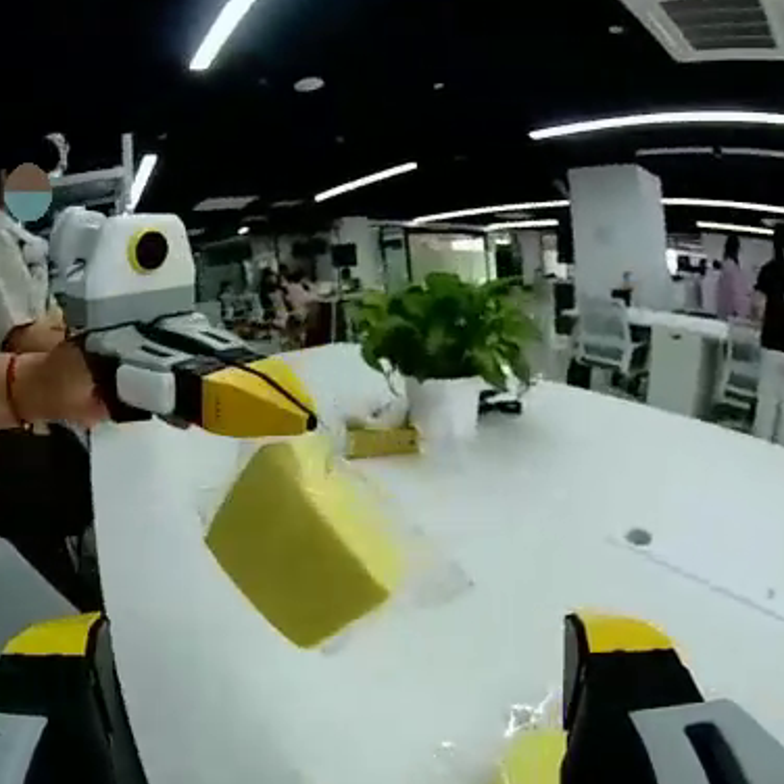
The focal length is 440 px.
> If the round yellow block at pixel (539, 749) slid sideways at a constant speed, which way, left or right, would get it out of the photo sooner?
Right.
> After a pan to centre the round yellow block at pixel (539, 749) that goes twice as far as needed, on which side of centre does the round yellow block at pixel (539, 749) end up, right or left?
Left.
